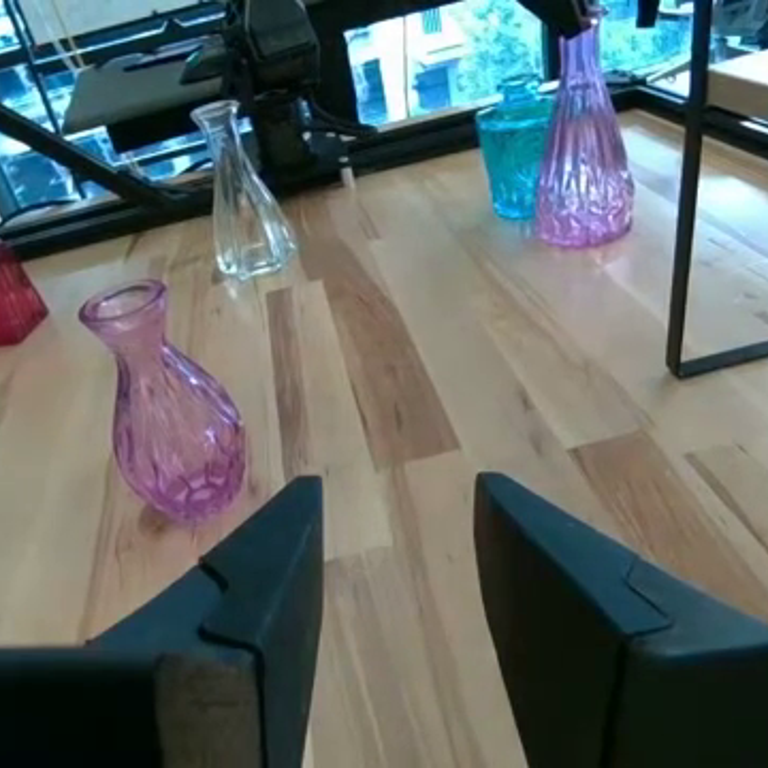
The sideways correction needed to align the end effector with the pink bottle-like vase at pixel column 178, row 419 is 80 millimeters left.
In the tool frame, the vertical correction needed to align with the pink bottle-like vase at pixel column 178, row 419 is 65 millimeters down.
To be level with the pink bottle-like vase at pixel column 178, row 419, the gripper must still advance 184 millimeters.
